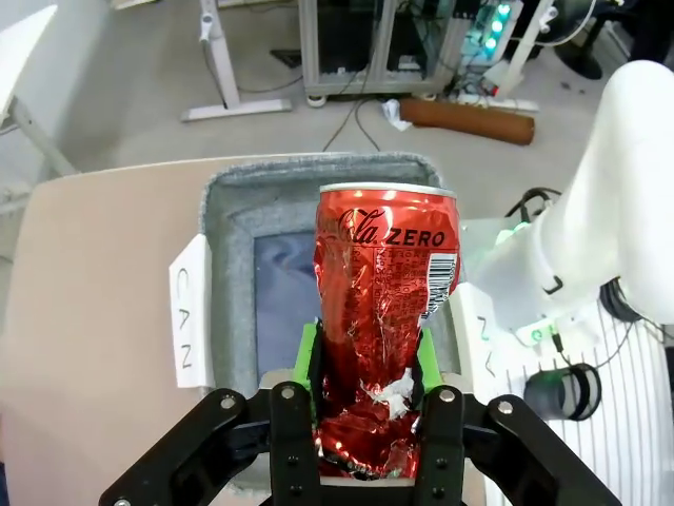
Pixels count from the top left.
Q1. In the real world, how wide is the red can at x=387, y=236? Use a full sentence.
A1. Side to side, the width of the red can at x=387, y=236 is about 4.5 cm.

